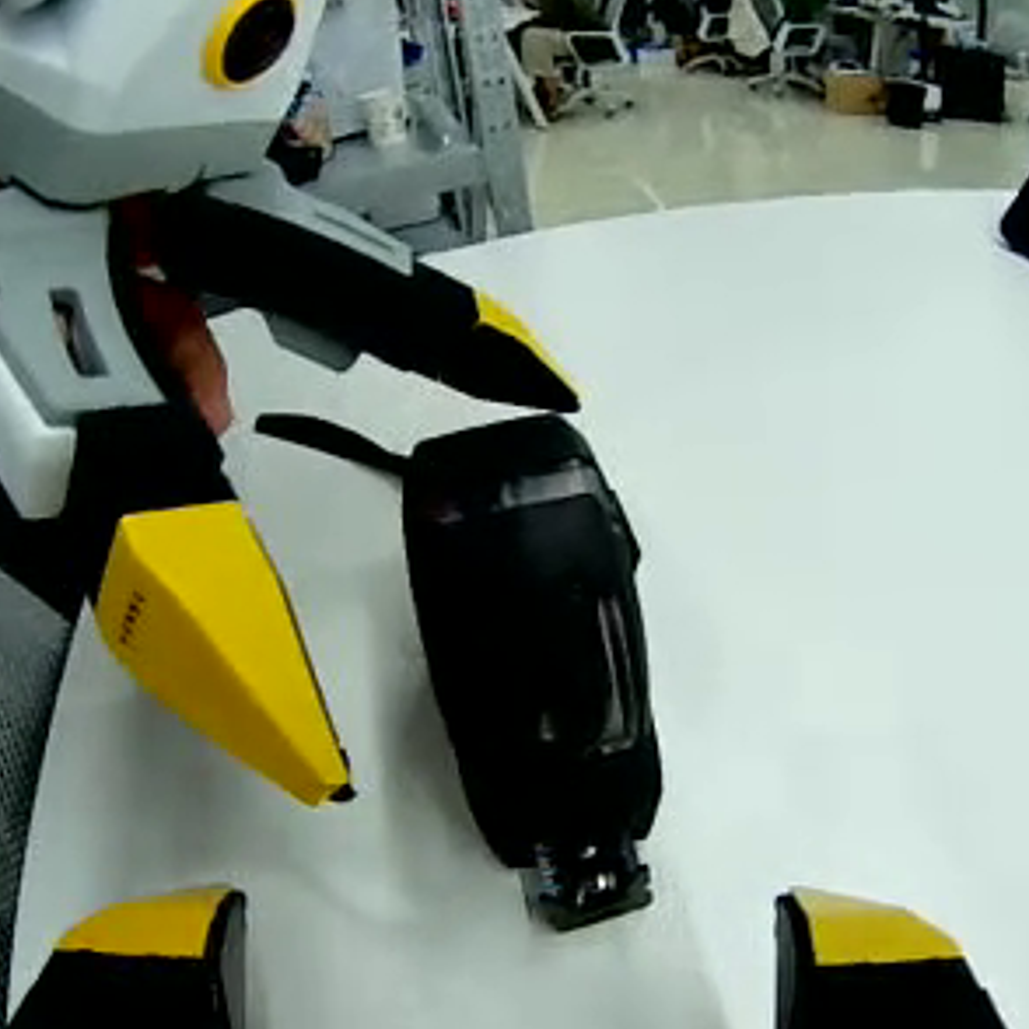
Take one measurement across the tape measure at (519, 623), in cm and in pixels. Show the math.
Real size ≈ 4.8 cm
Edge pixels: (430, 673), (639, 558)
Apparent size = √((639 − 430)² + (673 − 558)²) = 239 px
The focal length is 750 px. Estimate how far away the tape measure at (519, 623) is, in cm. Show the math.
Depth = focal length × real size ÷ apparent size = 750 × 4.8 ÷ 239 = 15.1 cm
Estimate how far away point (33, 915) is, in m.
0.172
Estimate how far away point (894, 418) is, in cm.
27.1
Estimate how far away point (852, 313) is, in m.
0.338
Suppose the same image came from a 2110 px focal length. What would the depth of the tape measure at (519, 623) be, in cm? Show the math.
Depth = focal length × real size ÷ apparent size = 2110 × 4.8 ÷ 239 = 42.4 cm
